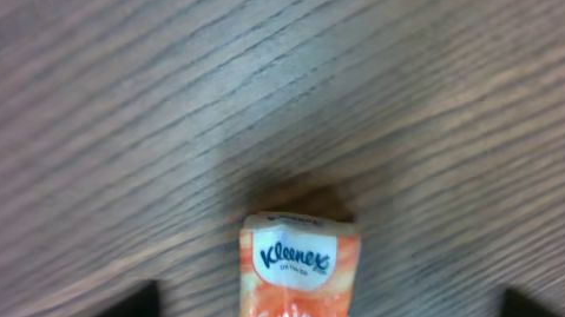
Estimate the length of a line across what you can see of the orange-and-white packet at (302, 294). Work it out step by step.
Real span ≈ 4.6 cm
Edges: (241, 293), (351, 295)
Span in the image = √((351 - 241)² + (295 - 293)²) = 110 px
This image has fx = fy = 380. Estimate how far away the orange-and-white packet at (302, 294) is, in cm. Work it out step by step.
Depth = focal length × real span / span in the image = 380 × 4.6 / 110 = 15.9 cm
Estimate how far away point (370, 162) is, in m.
0.18
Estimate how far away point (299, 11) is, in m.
0.17
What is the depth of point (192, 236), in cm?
18.2
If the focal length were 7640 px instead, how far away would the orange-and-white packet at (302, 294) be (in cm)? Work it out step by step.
Depth = focal length × real span / span in the image = 7640 × 4.6 / 110 = 319.5 cm
